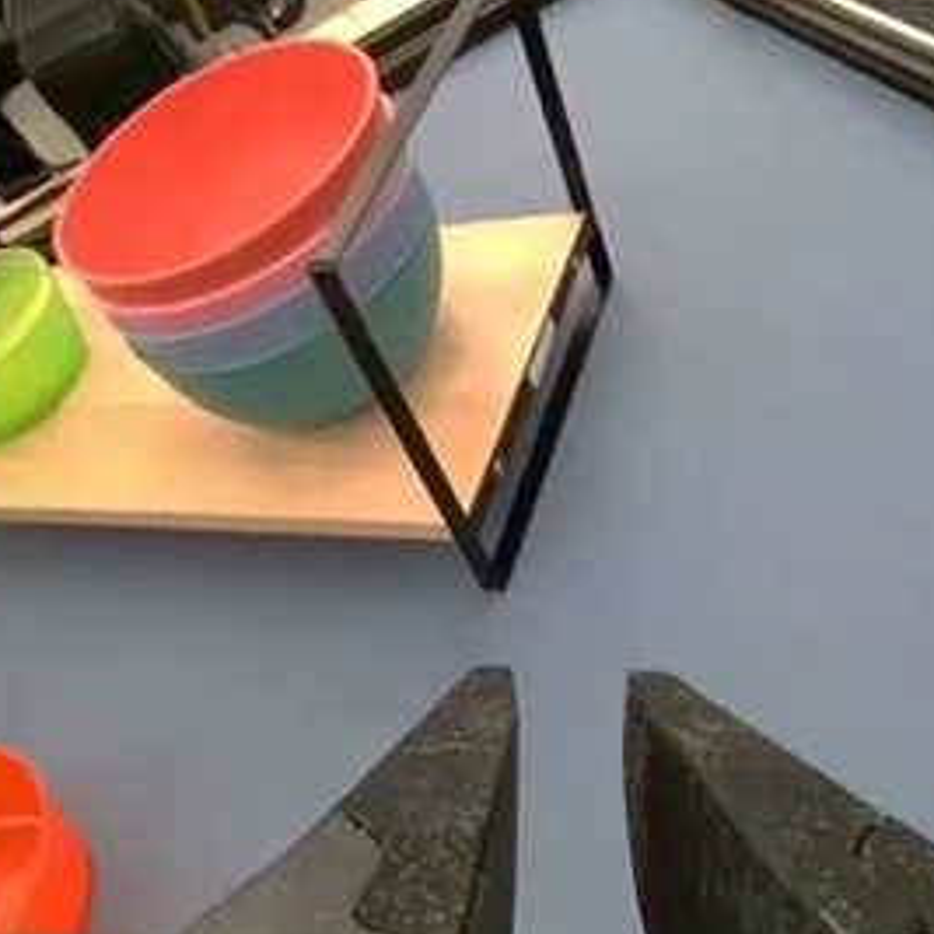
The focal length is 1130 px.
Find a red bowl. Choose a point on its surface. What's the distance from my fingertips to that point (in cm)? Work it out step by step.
Where the fingertips would meet: at (578, 718), depth ≈ 10.9 cm
Red bowl: at (218, 180), depth ≈ 49.1 cm
Forward = object depth - fingertip depth = 49.1 - 10.9 = 38.2 cm
Right of the fingertips ≈ -12.0 cm
Down from the fingertips ≈ -17.0 cm
Total distance = √(forward² + right² + down²) = √(38.2² + (-12.0)² + (-17.0)²) = 43.5 cm
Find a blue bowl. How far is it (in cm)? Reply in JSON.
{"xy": [302, 390], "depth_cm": 46.2}
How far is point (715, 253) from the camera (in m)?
0.564
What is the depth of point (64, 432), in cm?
58.6
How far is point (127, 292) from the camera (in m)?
0.423
